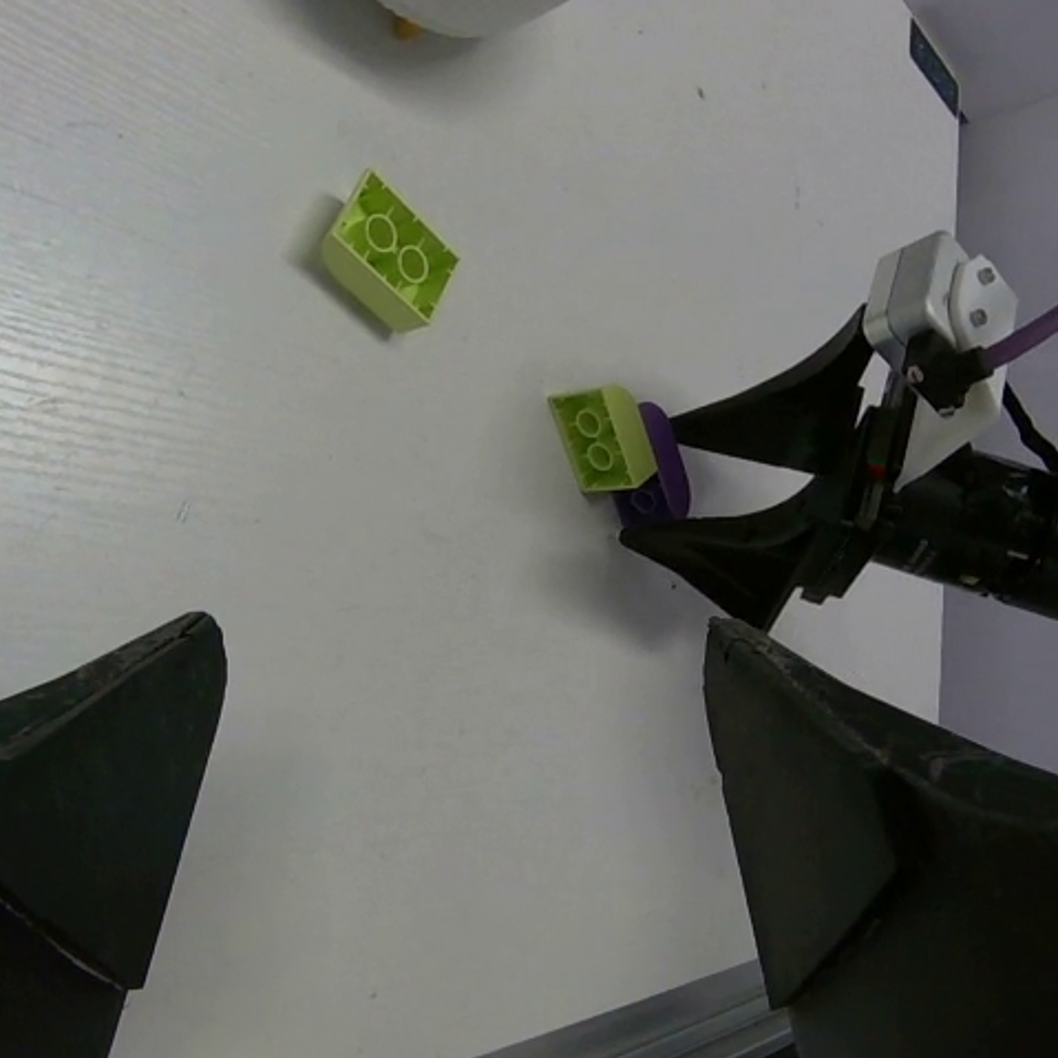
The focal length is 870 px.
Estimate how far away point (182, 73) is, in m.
0.273
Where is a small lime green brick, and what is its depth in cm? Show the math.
Location: (383, 252)
Opposite edges: (342, 212), (436, 305)
Size in pixels = sqrt((436 - 342)**2 + (305 - 212)**2) = 132 px
Actual size ~ 4.6 cm
Depth = focal length * actual size / size in pixels = 870 * 4.6 / 132 = 30.3 cm
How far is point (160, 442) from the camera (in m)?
0.267
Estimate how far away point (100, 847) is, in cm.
10.4
